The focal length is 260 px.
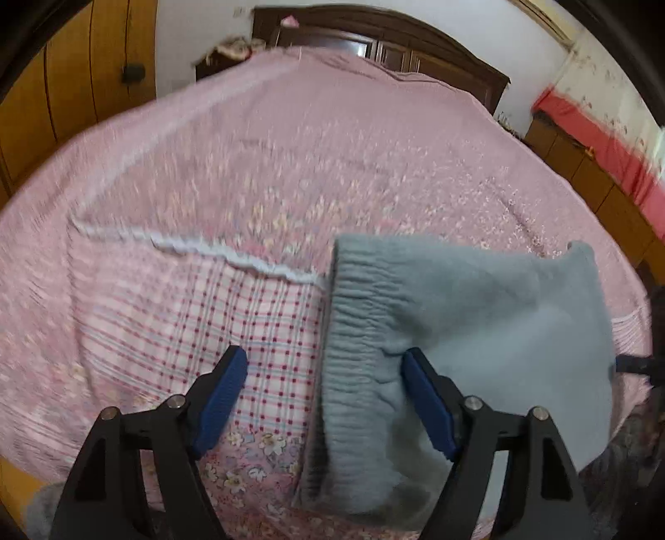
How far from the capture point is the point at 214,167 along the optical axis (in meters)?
0.23

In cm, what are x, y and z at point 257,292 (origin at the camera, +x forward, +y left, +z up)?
(15.6, 4.1, -0.6)

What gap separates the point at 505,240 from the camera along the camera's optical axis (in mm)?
261

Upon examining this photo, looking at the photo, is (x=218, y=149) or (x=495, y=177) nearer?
(x=218, y=149)

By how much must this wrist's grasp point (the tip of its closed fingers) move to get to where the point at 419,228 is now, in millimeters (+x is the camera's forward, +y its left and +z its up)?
(104, -96, 89)

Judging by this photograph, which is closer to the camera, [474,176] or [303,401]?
[303,401]

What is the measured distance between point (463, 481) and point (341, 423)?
0.07m

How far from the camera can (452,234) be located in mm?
240

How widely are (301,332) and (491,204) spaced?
0.34 m

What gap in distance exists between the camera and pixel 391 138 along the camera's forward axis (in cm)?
38.0

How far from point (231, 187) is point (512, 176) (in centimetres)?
59.8

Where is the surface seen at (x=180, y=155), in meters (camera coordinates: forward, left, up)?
(0.248, 0.174, 0.156)

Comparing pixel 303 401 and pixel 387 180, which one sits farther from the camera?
pixel 387 180

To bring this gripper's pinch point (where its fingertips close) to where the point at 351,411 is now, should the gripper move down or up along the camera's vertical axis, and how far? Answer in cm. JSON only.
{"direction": "down", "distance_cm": 2.6}

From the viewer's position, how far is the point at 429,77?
57.36 inches

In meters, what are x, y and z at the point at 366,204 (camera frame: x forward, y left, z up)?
(0.242, -0.044, 0.079)

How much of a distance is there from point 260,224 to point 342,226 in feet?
0.22

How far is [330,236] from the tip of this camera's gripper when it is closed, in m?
0.10

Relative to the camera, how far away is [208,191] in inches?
8.20

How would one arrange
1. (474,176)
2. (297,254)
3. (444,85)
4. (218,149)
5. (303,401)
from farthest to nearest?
(444,85) > (474,176) > (218,149) > (297,254) > (303,401)

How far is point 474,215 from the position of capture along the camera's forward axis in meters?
0.28

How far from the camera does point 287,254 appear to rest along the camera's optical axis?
0.18m

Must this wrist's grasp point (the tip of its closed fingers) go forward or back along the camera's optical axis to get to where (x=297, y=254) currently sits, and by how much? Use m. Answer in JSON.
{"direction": "forward", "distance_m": 0.052}

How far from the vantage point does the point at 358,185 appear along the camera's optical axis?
0.855 ft

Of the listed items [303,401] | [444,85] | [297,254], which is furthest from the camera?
[444,85]

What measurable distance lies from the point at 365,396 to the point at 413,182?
27.1 centimetres

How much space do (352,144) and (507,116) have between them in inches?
116.64
